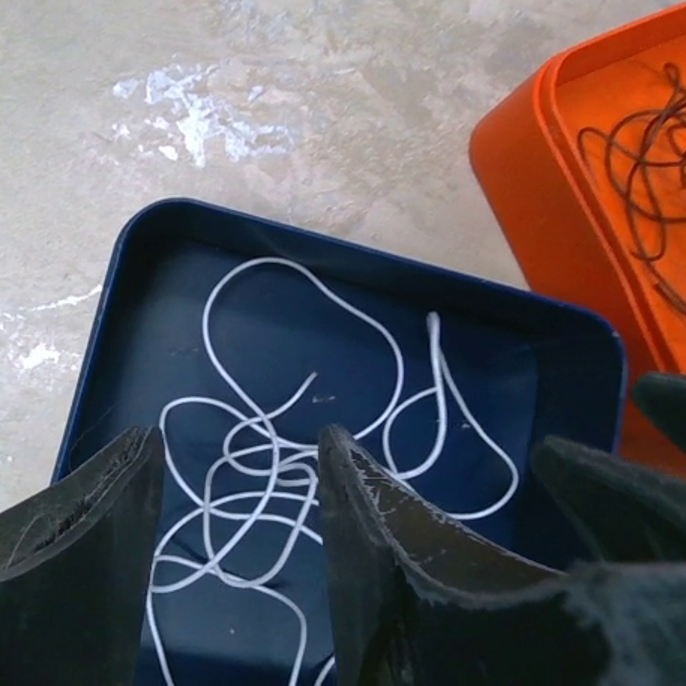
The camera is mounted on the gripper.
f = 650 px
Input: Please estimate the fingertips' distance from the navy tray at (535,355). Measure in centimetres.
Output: 18.2
